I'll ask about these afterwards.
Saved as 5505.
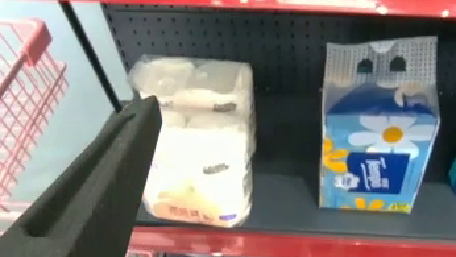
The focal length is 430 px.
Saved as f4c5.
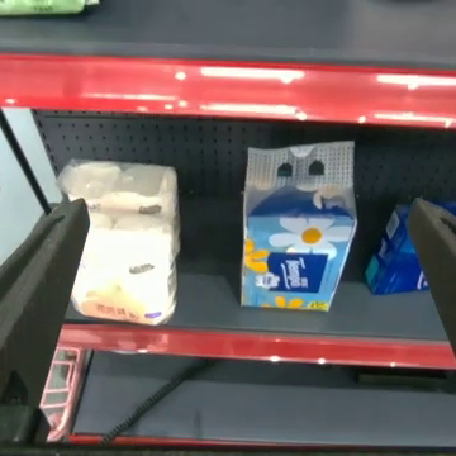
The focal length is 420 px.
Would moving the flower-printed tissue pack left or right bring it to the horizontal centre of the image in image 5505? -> left
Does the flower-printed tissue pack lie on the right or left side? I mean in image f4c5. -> right
